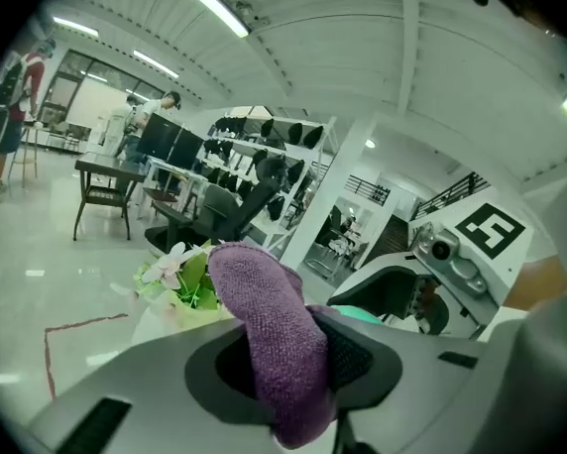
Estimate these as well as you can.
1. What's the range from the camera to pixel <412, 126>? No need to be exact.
It's 53 inches away.
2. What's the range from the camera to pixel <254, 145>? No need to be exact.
It's 69 inches away.
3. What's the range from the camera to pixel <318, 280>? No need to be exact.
It's 70 inches away.
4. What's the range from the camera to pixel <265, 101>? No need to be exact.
It's 101 inches away.
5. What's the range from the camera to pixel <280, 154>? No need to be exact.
It's 61 inches away.
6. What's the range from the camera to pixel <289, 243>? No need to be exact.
It's 76 inches away.
